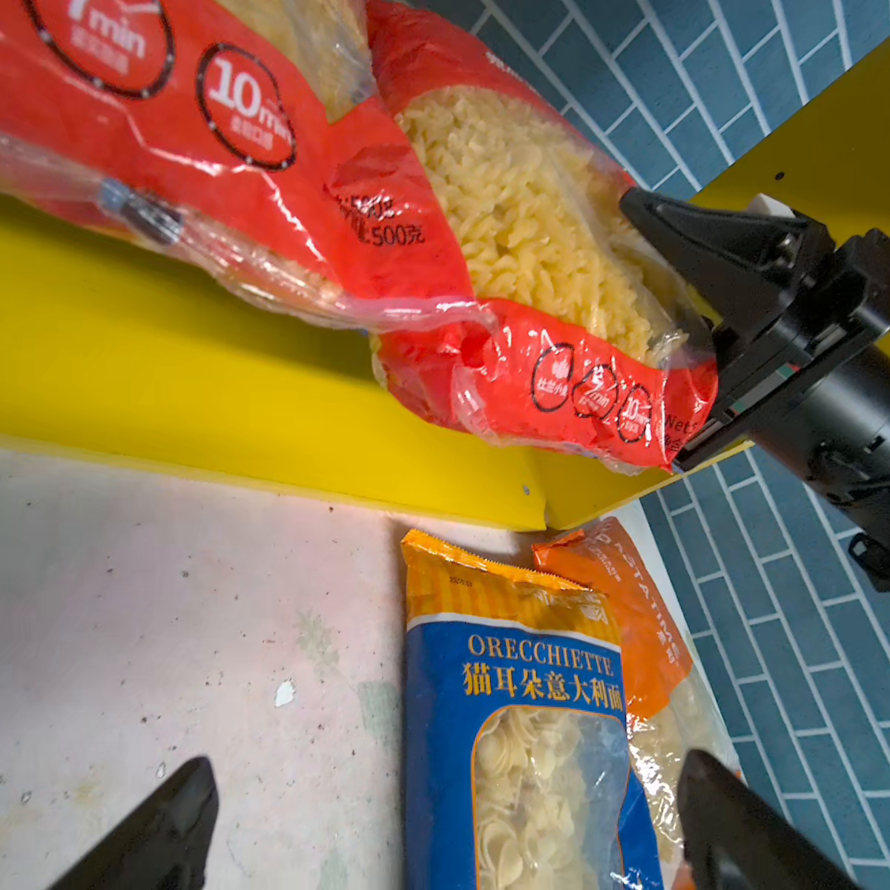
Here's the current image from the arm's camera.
The red bag at (x=584, y=375) lies roughly 0.130 metres from the fingertips.
